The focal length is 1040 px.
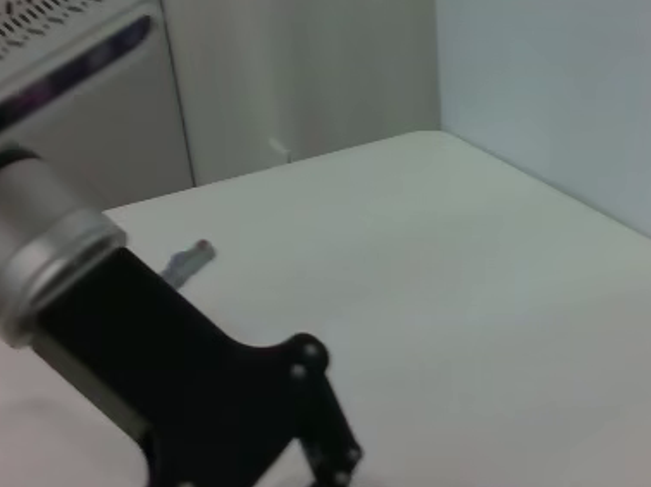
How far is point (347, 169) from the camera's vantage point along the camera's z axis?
2.693ft

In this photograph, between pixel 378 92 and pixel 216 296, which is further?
pixel 378 92

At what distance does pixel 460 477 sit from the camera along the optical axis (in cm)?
48.6

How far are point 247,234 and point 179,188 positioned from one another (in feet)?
4.443

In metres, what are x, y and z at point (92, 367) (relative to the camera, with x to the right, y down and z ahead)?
(-0.078, 0.041, 0.365)

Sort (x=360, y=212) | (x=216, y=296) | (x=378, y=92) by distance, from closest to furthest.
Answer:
1. (x=216, y=296)
2. (x=360, y=212)
3. (x=378, y=92)

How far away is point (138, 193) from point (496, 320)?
1514 mm

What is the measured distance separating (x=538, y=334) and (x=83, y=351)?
0.301m

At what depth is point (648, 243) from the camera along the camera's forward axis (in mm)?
669

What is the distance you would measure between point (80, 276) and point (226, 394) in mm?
65

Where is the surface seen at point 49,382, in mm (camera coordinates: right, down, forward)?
(-150, 76, 598)

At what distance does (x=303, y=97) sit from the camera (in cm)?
154.3

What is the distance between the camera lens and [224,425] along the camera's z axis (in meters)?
0.365

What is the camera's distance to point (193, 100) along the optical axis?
6.518 feet

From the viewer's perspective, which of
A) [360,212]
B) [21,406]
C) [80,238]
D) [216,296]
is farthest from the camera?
[360,212]

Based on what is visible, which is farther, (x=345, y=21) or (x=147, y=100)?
(x=147, y=100)

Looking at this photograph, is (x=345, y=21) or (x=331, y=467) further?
(x=345, y=21)

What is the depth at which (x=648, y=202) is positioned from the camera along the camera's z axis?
667 mm

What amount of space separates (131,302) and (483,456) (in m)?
0.206

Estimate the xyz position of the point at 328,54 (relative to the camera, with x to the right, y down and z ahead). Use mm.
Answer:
(3, -262, 1431)

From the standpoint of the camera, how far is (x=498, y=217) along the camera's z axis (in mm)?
724

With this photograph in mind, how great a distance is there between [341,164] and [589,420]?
0.371 metres

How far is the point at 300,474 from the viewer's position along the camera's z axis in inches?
19.96
